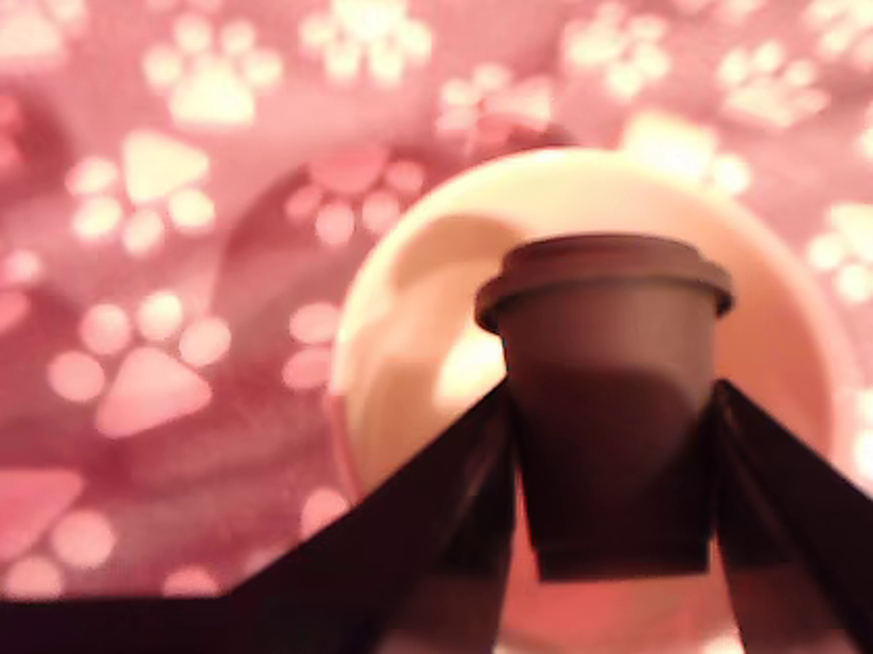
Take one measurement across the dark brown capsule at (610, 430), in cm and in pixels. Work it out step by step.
Actual span: about 4.0 cm
Endpoints: (600, 234), (619, 580)
Span in the image = sqrt((619 - 600)^2 + (580 - 234)^2) = 347 px
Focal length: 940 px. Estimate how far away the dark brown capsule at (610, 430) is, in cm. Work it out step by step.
Distance = focal length * actual span / span in the image = 940 * 4.0 / 347 = 10.8 cm
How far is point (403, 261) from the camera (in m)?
0.152
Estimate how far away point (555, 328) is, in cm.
11.3
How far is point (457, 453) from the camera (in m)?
0.105
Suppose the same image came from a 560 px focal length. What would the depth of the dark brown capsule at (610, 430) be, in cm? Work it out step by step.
Distance = focal length * actual span / span in the image = 560 * 4.0 / 347 = 6.5 cm
